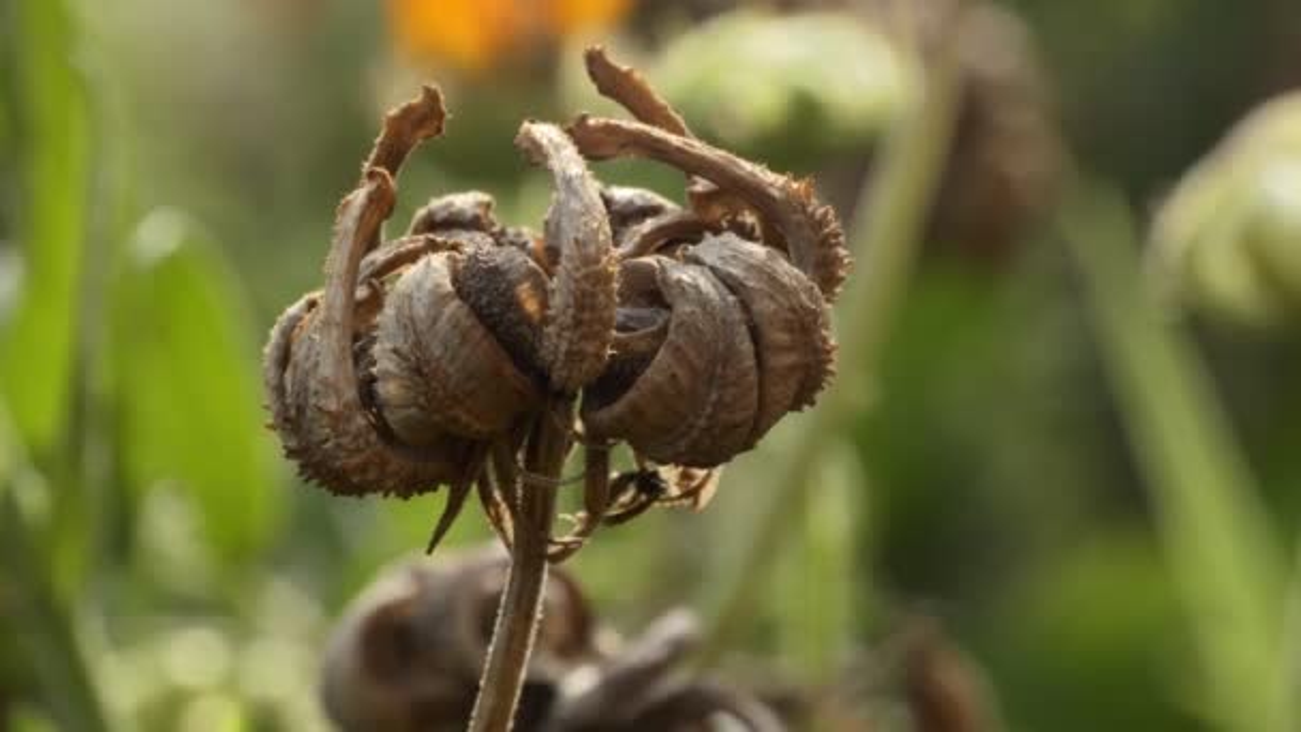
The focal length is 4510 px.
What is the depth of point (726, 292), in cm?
17.7
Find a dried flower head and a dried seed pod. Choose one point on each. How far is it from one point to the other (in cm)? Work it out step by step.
Dried flower head: pixel (561, 324), depth ≈ 17.4 cm
Dried seed pod: pixel (332, 375), depth ≈ 17.6 cm
Gap in the image plane ≈ 0.9 cm
Depth gap = 17.6 - 17.4 = 0.2 cm
Distance = √(gap in the image plane² + depth gap²) = √(0.9² + 0.2²) = 0.9 cm
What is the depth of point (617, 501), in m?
0.18
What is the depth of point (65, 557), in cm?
24.2
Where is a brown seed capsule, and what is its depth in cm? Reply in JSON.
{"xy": [685, 375], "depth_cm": 17.7}
